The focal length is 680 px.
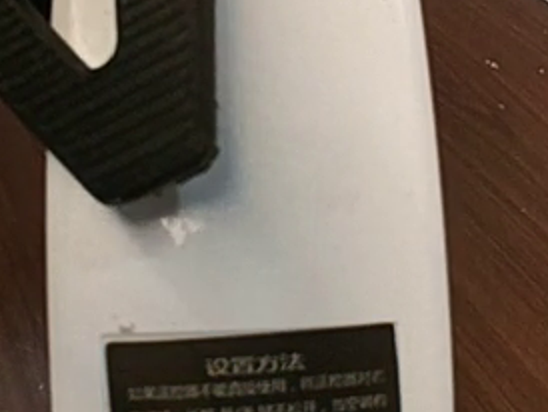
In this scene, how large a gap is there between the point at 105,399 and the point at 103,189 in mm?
28

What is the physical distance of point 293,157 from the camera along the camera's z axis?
0.287ft

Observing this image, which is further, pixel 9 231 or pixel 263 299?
pixel 9 231

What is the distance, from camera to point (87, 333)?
8.4 centimetres

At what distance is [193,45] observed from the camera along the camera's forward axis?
0.072m

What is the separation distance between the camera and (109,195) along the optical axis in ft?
0.248

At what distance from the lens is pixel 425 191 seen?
0.088 meters

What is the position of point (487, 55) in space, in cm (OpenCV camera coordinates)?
(17.4, -12.1, 52.4)

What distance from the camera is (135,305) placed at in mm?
85

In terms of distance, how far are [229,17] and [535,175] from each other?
1.249 feet

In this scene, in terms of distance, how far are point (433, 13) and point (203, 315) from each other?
1.724ft

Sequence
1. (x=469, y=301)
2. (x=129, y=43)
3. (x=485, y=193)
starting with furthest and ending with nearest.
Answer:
(x=485, y=193) → (x=469, y=301) → (x=129, y=43)

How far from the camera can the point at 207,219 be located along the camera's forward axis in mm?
86

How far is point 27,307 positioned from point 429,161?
0.245 meters

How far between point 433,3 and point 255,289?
0.537 metres

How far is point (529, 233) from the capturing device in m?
0.387

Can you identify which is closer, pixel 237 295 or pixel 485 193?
pixel 237 295

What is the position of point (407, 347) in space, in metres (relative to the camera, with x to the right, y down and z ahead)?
(0.017, 0.018, 0.085)

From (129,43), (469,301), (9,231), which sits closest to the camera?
(129,43)

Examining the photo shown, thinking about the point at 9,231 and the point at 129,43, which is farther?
the point at 9,231

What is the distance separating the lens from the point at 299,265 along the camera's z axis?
0.281 ft

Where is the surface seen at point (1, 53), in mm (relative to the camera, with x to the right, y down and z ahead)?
(-32, -18, 75)
